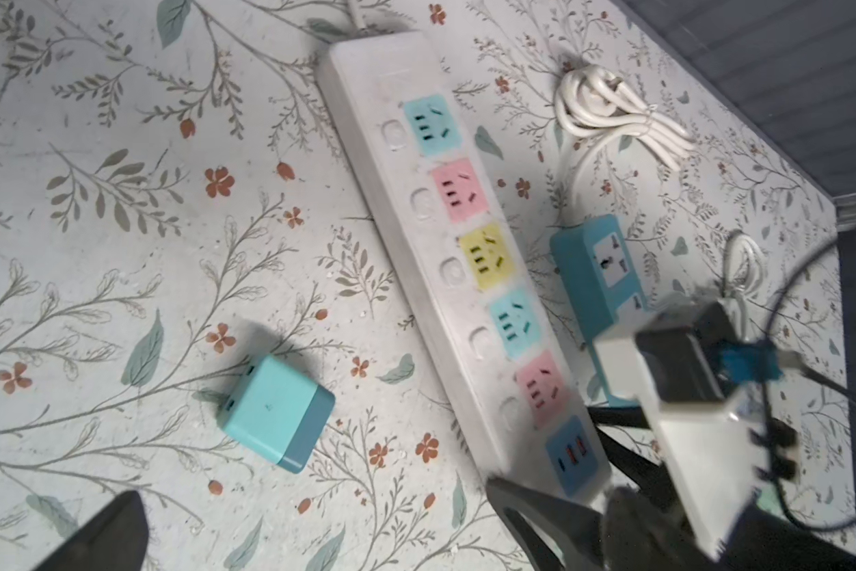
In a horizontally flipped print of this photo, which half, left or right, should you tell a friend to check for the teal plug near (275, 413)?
right
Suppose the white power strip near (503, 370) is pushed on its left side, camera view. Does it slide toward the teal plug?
no
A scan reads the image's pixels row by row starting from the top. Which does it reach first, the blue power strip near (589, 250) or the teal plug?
the blue power strip
